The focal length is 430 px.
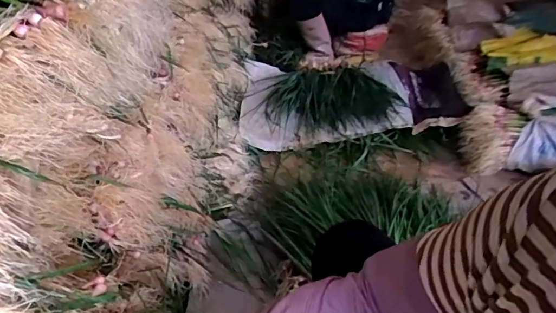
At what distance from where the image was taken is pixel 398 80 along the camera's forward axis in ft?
6.435

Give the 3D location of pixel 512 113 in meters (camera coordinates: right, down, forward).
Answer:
(0.868, -0.159, 1.585)

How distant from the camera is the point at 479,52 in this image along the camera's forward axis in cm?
214.8

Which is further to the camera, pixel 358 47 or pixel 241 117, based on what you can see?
pixel 358 47

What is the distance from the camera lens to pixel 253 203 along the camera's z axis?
1314 mm

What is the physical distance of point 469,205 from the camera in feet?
4.585

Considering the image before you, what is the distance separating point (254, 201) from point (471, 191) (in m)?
0.732

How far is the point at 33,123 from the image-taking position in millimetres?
512

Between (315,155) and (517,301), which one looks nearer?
(517,301)

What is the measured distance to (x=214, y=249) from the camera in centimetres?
112.1

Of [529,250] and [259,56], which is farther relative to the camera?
[259,56]

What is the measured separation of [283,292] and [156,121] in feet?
1.573

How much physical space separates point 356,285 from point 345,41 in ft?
7.679

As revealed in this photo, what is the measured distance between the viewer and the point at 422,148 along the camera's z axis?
1678 millimetres

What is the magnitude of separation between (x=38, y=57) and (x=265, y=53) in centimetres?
182.7

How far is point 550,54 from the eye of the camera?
1.931 m

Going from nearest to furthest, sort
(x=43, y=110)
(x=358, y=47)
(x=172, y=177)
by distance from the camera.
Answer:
(x=43, y=110) → (x=172, y=177) → (x=358, y=47)

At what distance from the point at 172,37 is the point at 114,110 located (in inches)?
18.33

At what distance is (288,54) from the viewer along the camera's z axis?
7.570 feet

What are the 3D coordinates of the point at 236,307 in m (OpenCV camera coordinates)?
(-0.101, 0.365, 1.032)

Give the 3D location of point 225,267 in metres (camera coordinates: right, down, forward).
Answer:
(-0.135, 0.287, 1.101)

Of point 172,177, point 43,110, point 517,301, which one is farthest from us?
point 172,177

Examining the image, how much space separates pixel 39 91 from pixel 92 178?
167 millimetres
